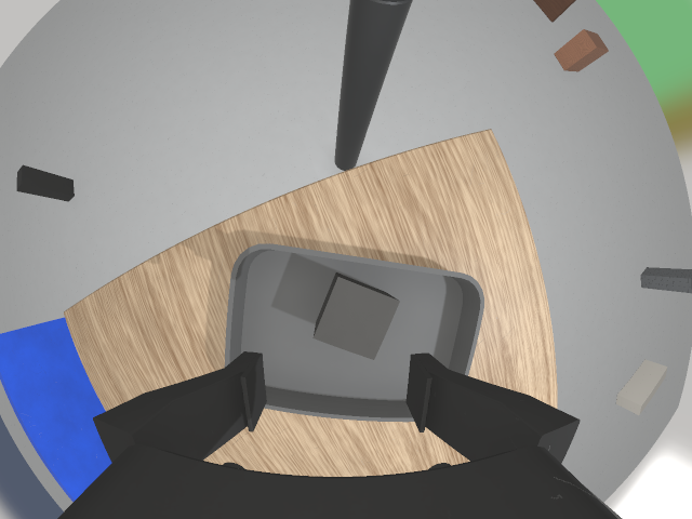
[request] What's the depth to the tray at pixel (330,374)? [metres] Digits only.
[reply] 0.261
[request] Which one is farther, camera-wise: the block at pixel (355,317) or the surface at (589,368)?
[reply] surface at (589,368)
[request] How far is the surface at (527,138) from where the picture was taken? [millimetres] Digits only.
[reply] 1100
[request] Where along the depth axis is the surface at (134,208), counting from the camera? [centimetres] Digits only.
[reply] 97.6
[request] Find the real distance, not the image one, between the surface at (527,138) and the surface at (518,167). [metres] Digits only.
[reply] 0.200
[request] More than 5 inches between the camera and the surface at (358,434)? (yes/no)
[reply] Yes
